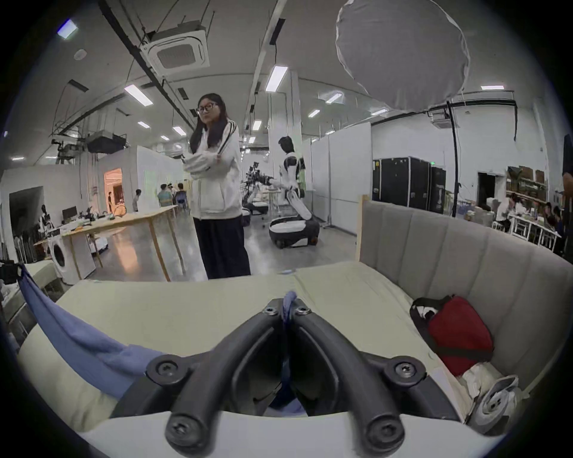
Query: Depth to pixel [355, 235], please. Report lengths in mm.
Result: Roughly 2670 mm.
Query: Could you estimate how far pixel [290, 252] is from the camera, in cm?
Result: It's about 227.1 cm away.
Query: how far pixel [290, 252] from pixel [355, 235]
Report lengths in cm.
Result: approx 117.3 cm
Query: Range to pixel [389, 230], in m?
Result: About 0.672 m.
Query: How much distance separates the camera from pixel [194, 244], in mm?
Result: Approximately 2772 mm.
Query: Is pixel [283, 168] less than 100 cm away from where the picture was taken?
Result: No
